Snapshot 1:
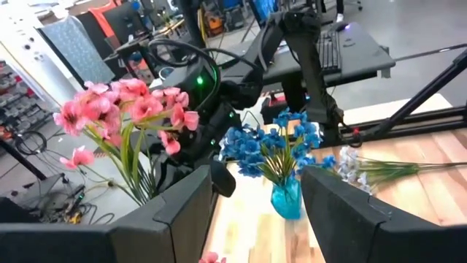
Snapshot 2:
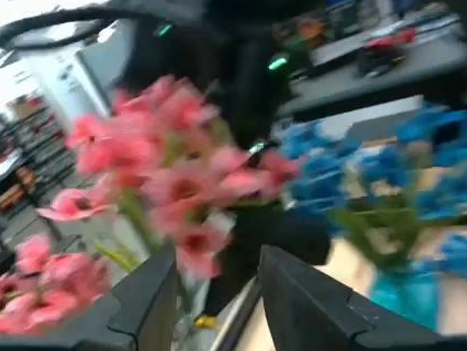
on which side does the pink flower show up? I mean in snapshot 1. Left
